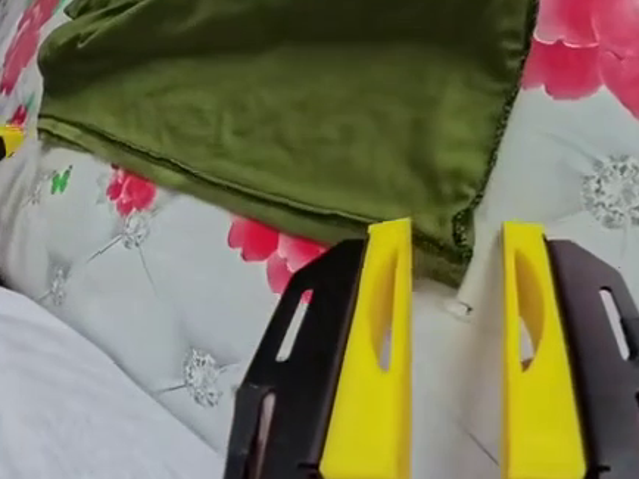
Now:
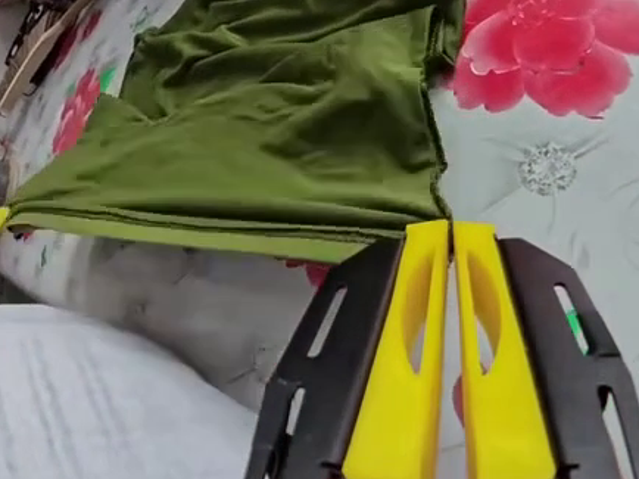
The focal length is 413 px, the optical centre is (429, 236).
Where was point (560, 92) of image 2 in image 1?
out of view
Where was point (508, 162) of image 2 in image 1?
[571, 173]
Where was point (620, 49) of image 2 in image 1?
out of view
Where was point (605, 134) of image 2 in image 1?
out of view
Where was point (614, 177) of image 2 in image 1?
out of view
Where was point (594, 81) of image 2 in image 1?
out of view
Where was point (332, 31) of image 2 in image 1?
out of view
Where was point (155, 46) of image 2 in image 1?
out of view
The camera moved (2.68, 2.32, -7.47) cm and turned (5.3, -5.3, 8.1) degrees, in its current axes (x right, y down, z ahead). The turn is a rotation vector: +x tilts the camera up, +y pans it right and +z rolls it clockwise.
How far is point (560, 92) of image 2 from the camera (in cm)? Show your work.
Same point in image 1: out of view, so can't triangulate
Estimated depth ~ 24.1 cm
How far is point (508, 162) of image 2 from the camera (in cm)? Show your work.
Same point in image 1: (571, 173)
Lens distortion: small
Corrected for the turn = (571, 173) rotated by (-5.3, 5.3, -8.1) degrees = (605, 188)
Disparity in x = 605 - 508 = 97 px
Pixels from centre = 605 - 429 = 176 px
Depth = (focal length * move right - pixels from centre * move ahead) / disparity = (413 * 2.68 - 176 * (-7.47)) / 97 = (1106.84 - (-1314.72)) / 97 = 2421.56 / 97 = 25.0 cm
